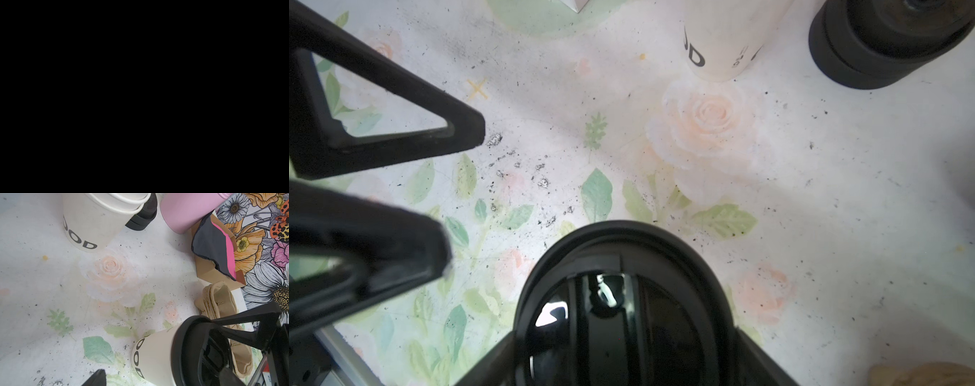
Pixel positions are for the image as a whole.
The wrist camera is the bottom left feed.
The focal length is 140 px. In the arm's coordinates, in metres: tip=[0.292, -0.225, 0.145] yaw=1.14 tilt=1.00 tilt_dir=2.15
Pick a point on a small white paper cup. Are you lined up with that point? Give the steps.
Small white paper cup: at (157, 357)
Where the gripper would land if lowered straight down: (101, 362)
Error right in the picture ≈ 0.040 m
Error up in the picture ≈ 0.009 m
Picture right, in the arm's axes = (cos(yaw), sin(yaw)) = (cos(1.14), sin(1.14)) = (0.418, 0.909)
Picture up, in the arm's axes = (-sin(yaw), cos(yaw)) = (-0.909, 0.418)
Move = error right × picture right + error up × picture up = 0.040 × (0.418, 0.909) + 0.009 × (-0.909, 0.418) = (0.009, 0.040) m
Goal = tip + move = (0.292, -0.225) + (0.009, 0.040) = (0.301, -0.185) m
Distance to move = √(0.009² + 0.040²) = 0.041 m
Lined up (within 0.02 m)? 0.041 ≥ 0.02, so no
